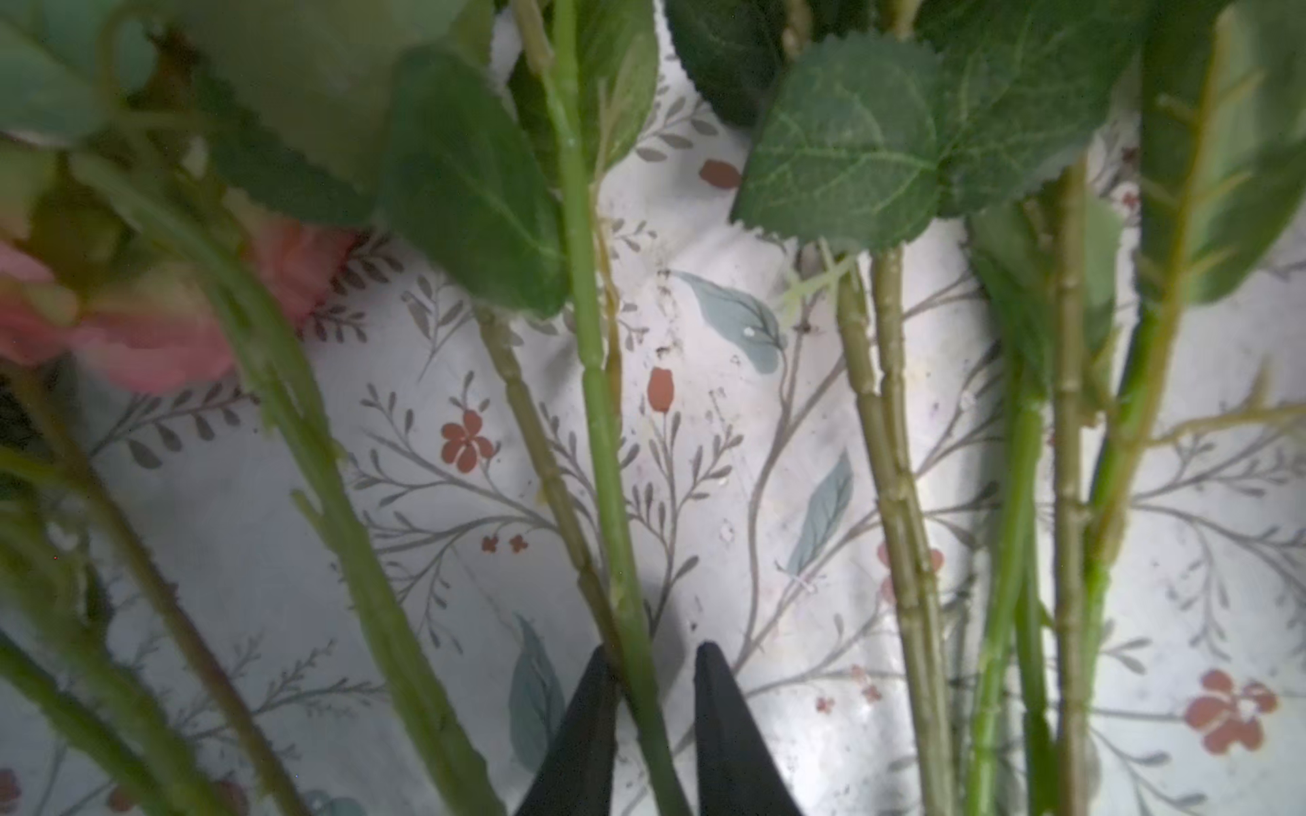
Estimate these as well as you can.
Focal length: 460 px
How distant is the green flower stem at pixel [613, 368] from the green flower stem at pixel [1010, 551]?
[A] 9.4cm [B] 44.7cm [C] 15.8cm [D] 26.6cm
A
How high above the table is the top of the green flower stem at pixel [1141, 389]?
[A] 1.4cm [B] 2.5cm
B
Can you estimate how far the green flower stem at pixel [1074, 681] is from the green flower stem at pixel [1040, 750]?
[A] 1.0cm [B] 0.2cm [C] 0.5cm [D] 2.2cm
D
